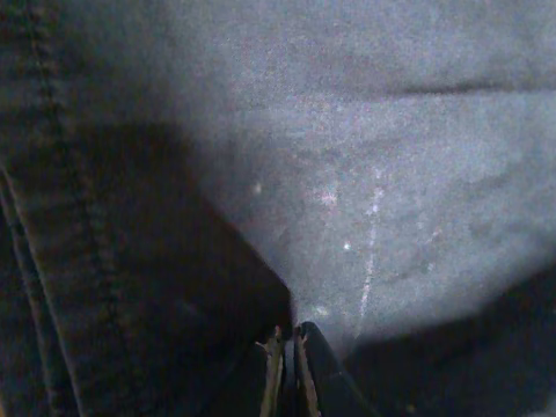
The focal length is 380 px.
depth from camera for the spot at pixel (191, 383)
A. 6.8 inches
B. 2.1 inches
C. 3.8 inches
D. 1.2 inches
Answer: C.
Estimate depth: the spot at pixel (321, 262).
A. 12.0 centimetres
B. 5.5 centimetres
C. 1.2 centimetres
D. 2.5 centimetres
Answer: A.
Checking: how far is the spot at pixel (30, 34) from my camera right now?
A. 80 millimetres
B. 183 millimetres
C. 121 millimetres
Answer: A.
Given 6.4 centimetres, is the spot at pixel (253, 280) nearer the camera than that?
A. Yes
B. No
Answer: B.
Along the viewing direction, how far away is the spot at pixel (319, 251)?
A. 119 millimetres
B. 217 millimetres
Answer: A.
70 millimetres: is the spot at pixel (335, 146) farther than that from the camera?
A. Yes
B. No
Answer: A.
